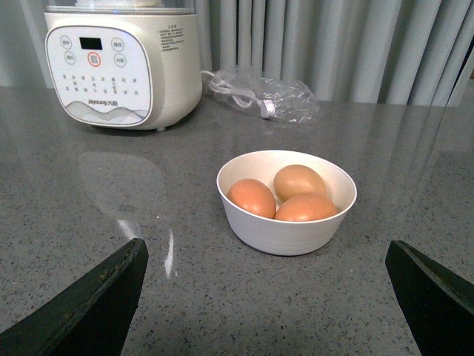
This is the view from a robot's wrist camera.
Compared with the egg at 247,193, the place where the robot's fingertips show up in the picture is lower.
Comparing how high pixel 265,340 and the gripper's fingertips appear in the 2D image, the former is lower.
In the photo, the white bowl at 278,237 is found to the right of the gripper.
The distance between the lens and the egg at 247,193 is 24.7 centimeters.
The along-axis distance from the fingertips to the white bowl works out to 9.3 centimeters.
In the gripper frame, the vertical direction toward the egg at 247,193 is down.
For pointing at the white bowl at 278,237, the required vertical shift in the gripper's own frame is down.
